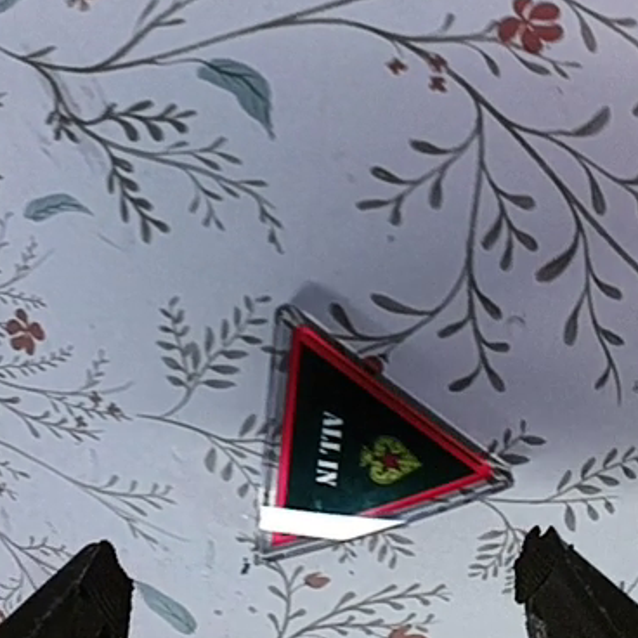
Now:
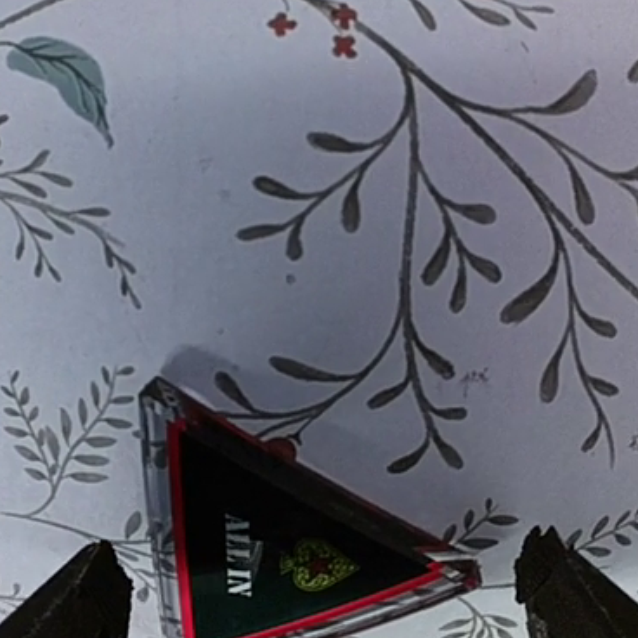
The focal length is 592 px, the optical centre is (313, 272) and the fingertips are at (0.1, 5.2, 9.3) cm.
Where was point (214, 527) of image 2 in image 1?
[314, 423]
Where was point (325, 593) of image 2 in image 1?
[392, 486]
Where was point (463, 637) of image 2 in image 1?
[497, 549]
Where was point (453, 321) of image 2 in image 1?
[502, 277]
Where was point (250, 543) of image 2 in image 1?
[341, 437]
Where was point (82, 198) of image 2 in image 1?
[247, 173]
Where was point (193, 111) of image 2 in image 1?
[332, 119]
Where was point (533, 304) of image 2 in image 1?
[559, 269]
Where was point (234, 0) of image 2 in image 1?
[364, 47]
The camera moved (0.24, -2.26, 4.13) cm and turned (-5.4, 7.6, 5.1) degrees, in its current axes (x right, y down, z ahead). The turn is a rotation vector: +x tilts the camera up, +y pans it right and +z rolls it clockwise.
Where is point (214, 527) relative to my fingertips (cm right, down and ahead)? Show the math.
Same point in image 1: (314, 423)
Lens distortion: too large to triangulate
Estimated depth ≈ 10.0 cm
Right of the camera ≈ -1.8 cm
Down from the camera ≈ 4.7 cm
From the fingertips = (right, down, depth) - fingertips = (-1.8, 4.7, 10.0) - (0.1, 5.2, 9.3) = (-1.9, -0.5, 0.7) cm
Would closing now pinch that exact spot? maybe
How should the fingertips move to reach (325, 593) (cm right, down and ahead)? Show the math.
Same point in image 1: (392, 486)
Lens distortion: too large to triangulate
Estimated depth ≈ 10.0 cm
Right of the camera ≈ 0.2 cm
Down from the camera ≈ 6.0 cm
From the fingertips = (right, down, depth) - fingertips = (0.2, 6.0, 10.0) - (0.1, 5.2, 9.3) = (0.1, 0.8, 0.7) cm
Would closing now pinch that exact spot? maybe
